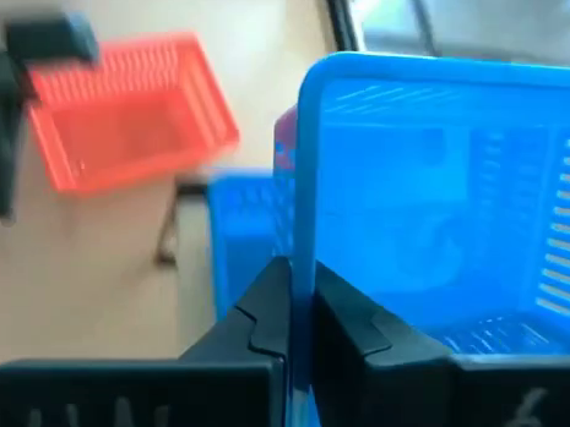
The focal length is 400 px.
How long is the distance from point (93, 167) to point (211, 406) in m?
0.359

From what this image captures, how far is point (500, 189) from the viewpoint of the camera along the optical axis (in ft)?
0.658

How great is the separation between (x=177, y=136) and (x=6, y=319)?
21.2 centimetres

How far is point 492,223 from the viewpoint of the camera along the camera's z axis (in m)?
0.203

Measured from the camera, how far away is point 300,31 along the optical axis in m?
0.485

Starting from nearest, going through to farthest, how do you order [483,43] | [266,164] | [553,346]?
[553,346]
[266,164]
[483,43]

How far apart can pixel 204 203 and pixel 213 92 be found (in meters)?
0.188

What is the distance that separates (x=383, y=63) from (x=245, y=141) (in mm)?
343

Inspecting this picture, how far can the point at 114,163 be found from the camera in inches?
13.98

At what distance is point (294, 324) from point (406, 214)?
12.5 cm

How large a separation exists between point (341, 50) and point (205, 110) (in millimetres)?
218

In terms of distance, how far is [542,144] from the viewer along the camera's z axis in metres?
0.197

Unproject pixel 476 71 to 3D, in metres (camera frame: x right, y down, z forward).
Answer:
(0.040, -0.030, 0.084)

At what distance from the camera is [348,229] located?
0.605 feet

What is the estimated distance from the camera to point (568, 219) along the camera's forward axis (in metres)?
0.194

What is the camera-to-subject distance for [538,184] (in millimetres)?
200

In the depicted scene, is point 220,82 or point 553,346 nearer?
point 553,346

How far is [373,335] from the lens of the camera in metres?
0.066

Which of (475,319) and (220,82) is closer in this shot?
(475,319)

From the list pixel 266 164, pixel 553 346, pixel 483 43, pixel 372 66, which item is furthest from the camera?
pixel 483 43

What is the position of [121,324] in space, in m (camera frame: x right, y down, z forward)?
(-0.134, 0.092, 0.320)

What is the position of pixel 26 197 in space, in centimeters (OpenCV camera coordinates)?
(-21.7, -1.3, 32.1)
